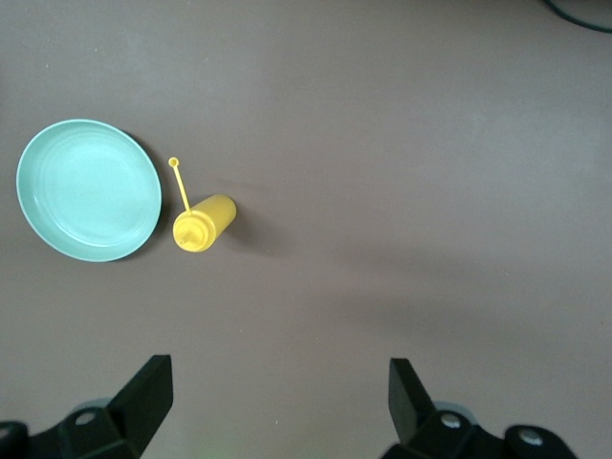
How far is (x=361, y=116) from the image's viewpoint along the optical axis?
1.692ft

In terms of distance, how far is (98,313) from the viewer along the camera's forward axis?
57.6 cm

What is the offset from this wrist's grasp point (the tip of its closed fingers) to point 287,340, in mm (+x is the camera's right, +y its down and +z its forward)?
(-23, 114, 425)

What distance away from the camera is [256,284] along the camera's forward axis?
567 mm

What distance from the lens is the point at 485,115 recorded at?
51.7cm

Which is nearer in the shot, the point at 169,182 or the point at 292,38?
the point at 292,38

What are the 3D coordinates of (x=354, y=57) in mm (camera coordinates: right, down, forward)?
(62, -235, 499)

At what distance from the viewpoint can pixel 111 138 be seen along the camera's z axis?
0.510m

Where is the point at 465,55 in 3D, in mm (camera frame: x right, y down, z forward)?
(213, -239, 500)

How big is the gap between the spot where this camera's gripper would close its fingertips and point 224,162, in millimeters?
411

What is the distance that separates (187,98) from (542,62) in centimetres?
49.0

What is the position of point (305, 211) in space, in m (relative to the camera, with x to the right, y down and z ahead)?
(-0.005, -0.029, 0.543)

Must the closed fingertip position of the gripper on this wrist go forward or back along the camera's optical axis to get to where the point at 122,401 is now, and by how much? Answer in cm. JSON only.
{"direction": "back", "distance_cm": 4.9}

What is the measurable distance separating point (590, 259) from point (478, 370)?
24.5 cm

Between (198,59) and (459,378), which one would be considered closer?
(198,59)

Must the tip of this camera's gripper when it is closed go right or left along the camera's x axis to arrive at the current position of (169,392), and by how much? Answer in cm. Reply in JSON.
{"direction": "left", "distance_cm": 4.7}

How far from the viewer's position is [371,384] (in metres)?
0.608

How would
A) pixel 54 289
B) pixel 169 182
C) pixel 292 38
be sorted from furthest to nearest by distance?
pixel 54 289 > pixel 169 182 > pixel 292 38

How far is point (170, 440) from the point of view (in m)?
0.628

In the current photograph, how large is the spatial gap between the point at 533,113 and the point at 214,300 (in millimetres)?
540

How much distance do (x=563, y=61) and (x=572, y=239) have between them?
0.257m

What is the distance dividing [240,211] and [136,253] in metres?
0.173

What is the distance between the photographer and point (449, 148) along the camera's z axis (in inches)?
20.74

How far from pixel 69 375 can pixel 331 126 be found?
0.576m

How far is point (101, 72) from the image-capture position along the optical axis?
1.641 ft

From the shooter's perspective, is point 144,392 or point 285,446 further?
point 285,446

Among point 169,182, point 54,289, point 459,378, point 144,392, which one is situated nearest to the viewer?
point 144,392
